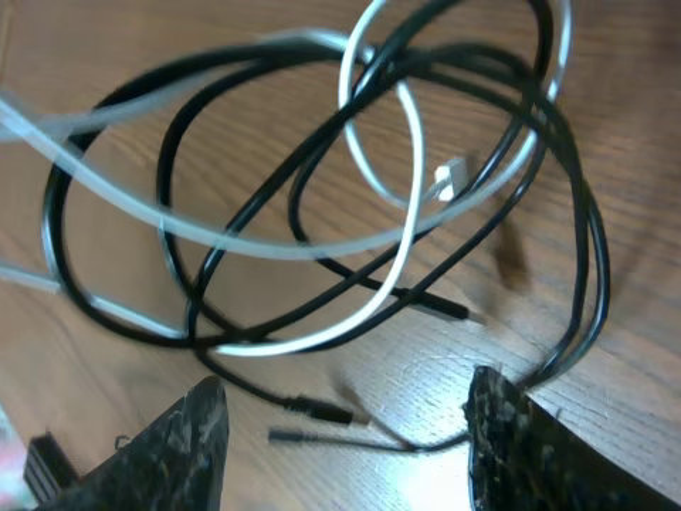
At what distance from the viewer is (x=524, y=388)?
0.792 ft

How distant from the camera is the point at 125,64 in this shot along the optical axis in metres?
0.483

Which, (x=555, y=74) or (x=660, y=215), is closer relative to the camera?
(x=660, y=215)

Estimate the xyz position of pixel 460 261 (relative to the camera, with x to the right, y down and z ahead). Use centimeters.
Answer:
(6.8, 0.4, 26.3)

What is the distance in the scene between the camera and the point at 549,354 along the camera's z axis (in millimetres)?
234

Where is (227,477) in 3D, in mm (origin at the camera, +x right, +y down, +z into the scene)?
(-94, 185, 381)

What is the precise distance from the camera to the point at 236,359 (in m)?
0.374

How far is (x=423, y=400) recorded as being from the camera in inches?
10.87

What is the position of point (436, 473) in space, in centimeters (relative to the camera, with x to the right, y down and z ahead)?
(5.6, 12.8, 27.1)

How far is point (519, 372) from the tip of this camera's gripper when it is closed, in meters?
0.178

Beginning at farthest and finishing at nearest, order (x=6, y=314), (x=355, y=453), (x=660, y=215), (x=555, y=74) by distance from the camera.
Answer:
1. (x=6, y=314)
2. (x=355, y=453)
3. (x=555, y=74)
4. (x=660, y=215)

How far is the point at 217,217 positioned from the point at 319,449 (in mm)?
202

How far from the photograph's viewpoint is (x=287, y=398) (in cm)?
34.1

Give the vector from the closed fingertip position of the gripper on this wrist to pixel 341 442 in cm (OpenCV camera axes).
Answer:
(0.1, 9.2, 21.7)

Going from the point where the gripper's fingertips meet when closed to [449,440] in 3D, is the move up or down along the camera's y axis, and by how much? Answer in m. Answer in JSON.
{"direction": "down", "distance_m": 0.072}

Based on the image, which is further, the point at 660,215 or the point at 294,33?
the point at 294,33

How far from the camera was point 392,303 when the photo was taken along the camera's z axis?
28.3 centimetres

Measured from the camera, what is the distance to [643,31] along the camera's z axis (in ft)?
0.693

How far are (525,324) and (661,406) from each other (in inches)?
2.63

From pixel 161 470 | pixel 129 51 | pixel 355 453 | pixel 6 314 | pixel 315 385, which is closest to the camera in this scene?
pixel 161 470

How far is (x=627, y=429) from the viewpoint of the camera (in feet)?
0.701

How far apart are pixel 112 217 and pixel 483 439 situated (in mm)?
501

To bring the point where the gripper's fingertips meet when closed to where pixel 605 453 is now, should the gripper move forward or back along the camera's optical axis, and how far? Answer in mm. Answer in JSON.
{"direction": "forward", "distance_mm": 124}

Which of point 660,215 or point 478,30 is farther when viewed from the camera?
point 478,30

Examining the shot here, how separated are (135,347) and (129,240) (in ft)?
0.359

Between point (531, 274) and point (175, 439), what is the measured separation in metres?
0.212
